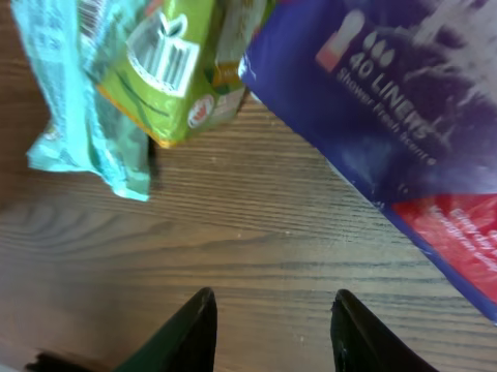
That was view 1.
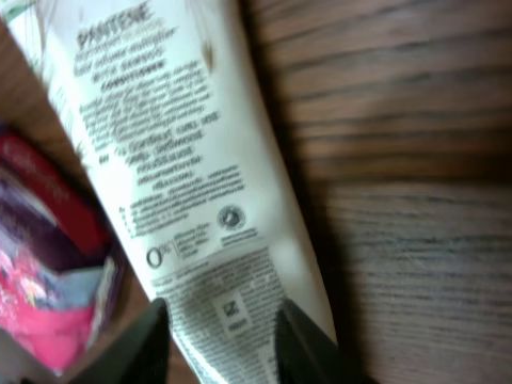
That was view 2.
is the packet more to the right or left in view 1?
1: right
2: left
1
